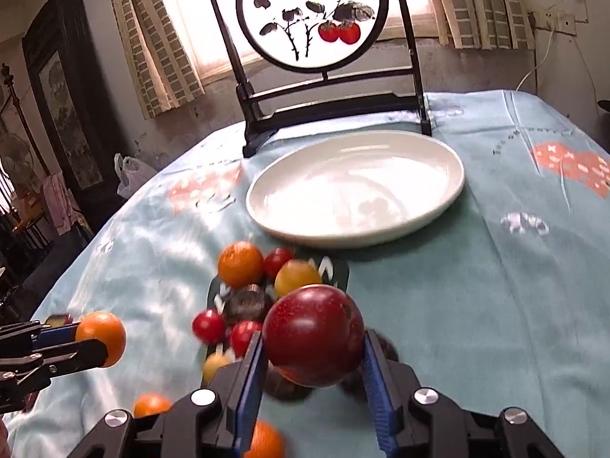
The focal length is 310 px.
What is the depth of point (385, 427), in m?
0.074
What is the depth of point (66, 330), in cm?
16.4
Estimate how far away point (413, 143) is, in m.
0.387
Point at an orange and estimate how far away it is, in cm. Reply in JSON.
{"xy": [102, 333], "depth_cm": 15.6}
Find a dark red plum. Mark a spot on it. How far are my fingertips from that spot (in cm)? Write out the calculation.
Where the fingertips would meet: at (318, 346), depth ≈ 12.9 cm
Dark red plum: at (314, 341), depth ≈ 9.7 cm
Forward = object depth - fingertip depth = 9.7 - 12.9 = -3.2 cm
Right of the fingertips ≈ -0.2 cm
Down from the fingertips ≈ -1.1 cm
Total distance = √(forward² + right² + down²) = √((-3.2)² + (-0.2)² + (-1.1)²) = 3.4 cm
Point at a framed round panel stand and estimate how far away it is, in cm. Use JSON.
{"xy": [315, 27], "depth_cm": 43.6}
